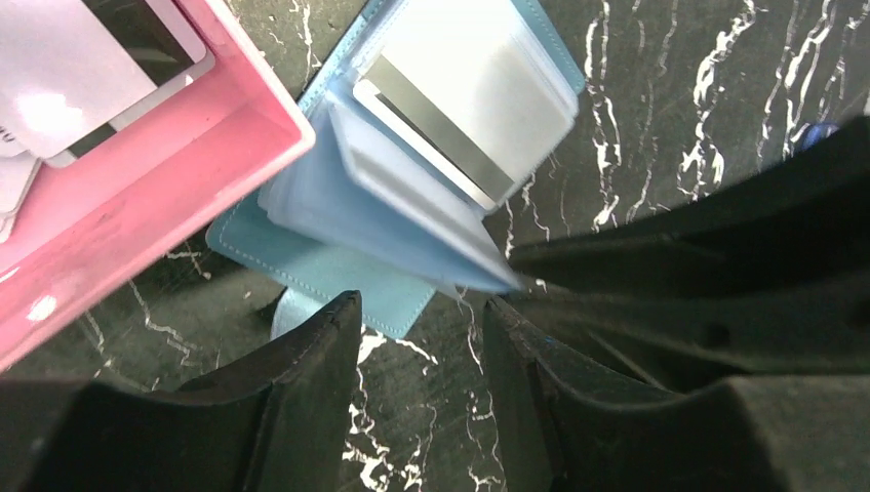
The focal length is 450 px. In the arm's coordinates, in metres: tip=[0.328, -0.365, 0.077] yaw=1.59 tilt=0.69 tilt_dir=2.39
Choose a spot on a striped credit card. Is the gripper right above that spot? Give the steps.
Striped credit card: pixel (91, 51)
Going straight down, the gripper lands at: (359, 248)
Gap right in the image ≈ -0.077 m
Gap up in the image ≈ 0.077 m
Image right, in the arm's axes = (cos(yaw), sin(yaw)) = (cos(1.59), sin(1.59)) = (-0.019, 1.000)
Image up, in the arm's axes = (-sin(yaw), cos(yaw)) = (-1.000, -0.019)
Move = gap right × image right + gap up × image up = -0.077 × (-0.019, 1.000) + 0.077 × (-1.000, -0.019) = (-0.076, -0.078) m
Target = tip + move = (0.328, -0.365) + (-0.076, -0.078) = (0.252, -0.443) m
Distance to move = √((-0.076)² + (-0.078)²) = 0.109 m
Lined up (within 0.02 m)? 0.109 ≥ 0.02, so no
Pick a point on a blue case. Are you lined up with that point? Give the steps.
Blue case: pixel (321, 269)
Going straight down, the gripper lands at: (359, 248)
Gap right in the image ≈ -0.017 m
Gap up in the image ≈ -0.006 m
Image right, in the arm's axes = (cos(yaw), sin(yaw)) = (cos(1.59), sin(1.59)) = (-0.019, 1.000)
Image up, in the arm's axes = (-sin(yaw), cos(yaw)) = (-1.000, -0.019)
Move = gap right × image right + gap up × image up = -0.017 × (-0.019, 1.000) + (-0.006) × (-1.000, -0.019) = (0.006, -0.017) m
Target = tip + move = (0.328, -0.365) + (0.006, -0.017) = (0.334, -0.382) m
Distance to move = √(0.006² + (-0.017)²) = 0.018 m
Lined up (within 0.02 m)? 0.018 < 0.02, so yes
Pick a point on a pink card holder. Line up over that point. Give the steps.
Pink card holder: pixel (116, 207)
Going straight down, the gripper lands at: (359, 248)
Gap right in the image ≈ -0.080 m
Gap up in the image ≈ 0.036 m
Image right, in the arm's axes = (cos(yaw), sin(yaw)) = (cos(1.59), sin(1.59)) = (-0.019, 1.000)
Image up, in the arm's axes = (-sin(yaw), cos(yaw)) = (-1.000, -0.019)
Move = gap right × image right + gap up × image up = -0.080 × (-0.019, 1.000) + 0.036 × (-1.000, -0.019) = (-0.034, -0.081) m
Target = tip + move = (0.328, -0.365) + (-0.034, -0.081) = (0.294, -0.446) m
Distance to move = √((-0.034)² + (-0.081)²) = 0.088 m
Lined up before moving (within 0.02 m)? 0.088 ≥ 0.02, so no
